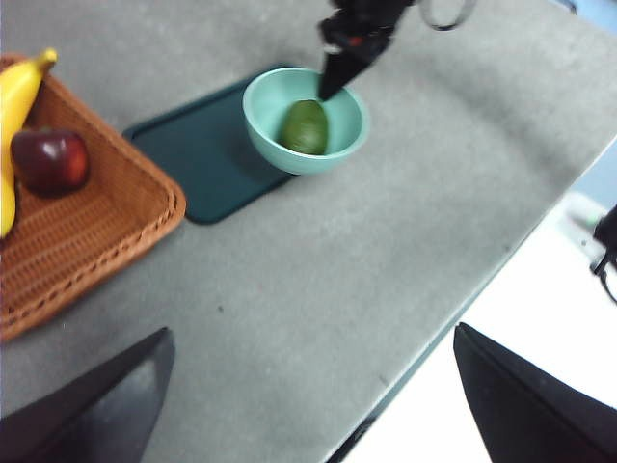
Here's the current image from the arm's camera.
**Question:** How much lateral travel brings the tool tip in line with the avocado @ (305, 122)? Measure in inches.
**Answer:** The lateral offset of the avocado @ (305, 122) from the gripper fingertips is 0.5 in left.

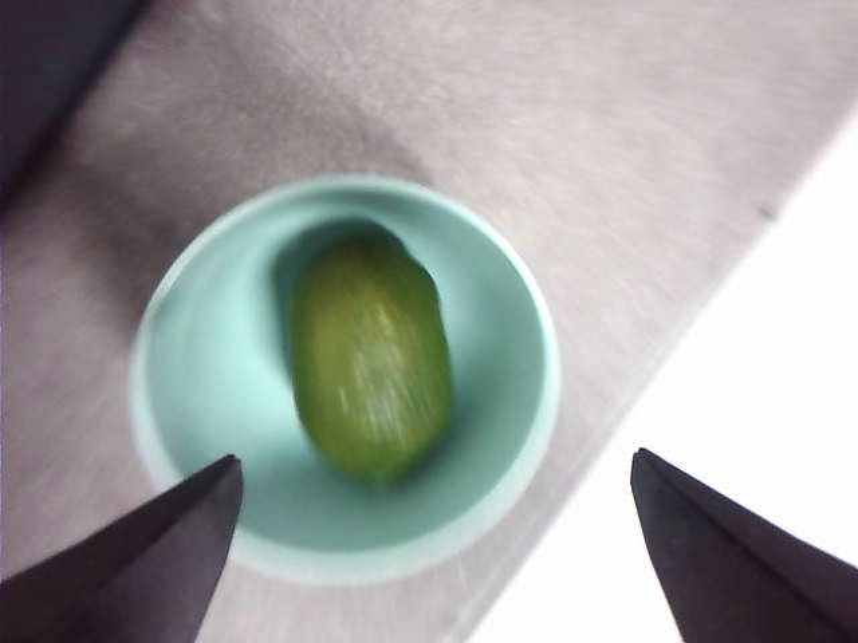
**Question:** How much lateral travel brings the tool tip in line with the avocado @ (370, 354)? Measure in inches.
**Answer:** The lateral offset of the avocado @ (370, 354) from the gripper fingertips is 0.8 in left.

